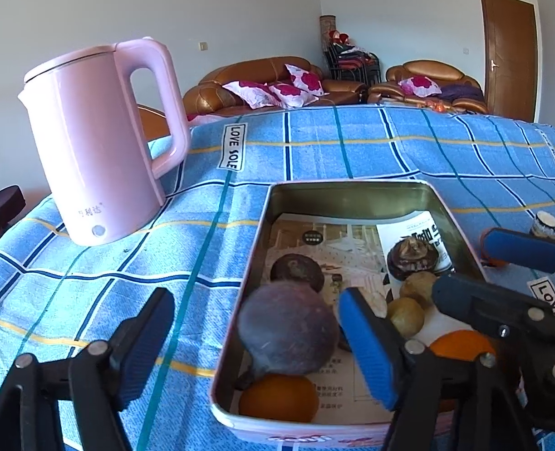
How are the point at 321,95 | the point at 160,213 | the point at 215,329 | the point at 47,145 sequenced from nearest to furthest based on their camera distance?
the point at 215,329 → the point at 47,145 → the point at 160,213 → the point at 321,95

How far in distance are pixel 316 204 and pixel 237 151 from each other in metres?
0.177

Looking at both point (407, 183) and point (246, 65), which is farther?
point (246, 65)

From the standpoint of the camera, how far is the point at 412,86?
8.992 ft

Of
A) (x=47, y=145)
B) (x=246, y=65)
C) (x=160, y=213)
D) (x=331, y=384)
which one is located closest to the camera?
(x=331, y=384)

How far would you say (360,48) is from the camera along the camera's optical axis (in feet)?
11.059

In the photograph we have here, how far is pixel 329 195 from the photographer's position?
0.821 feet

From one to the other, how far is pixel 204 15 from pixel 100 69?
2.745 meters

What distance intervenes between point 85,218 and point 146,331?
0.800 ft

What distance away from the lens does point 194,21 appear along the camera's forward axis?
2.035 m

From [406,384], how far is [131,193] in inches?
11.99

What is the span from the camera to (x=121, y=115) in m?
0.246

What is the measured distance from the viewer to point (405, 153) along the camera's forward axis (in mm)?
352

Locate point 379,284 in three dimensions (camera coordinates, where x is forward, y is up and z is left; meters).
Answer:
(0.197, -0.045, -0.077)

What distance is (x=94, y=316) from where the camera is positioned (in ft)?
0.567

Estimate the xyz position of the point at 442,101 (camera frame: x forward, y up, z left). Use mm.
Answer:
(2522, 1381, -1911)

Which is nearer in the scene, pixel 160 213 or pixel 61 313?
pixel 61 313

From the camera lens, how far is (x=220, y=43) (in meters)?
2.373

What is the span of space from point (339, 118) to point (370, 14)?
4.263 m

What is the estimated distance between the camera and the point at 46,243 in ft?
0.860

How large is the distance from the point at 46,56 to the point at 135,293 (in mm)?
2183

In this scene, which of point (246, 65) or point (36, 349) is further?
point (246, 65)

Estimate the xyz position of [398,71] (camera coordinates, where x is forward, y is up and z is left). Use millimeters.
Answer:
(3109, 2063, -1690)
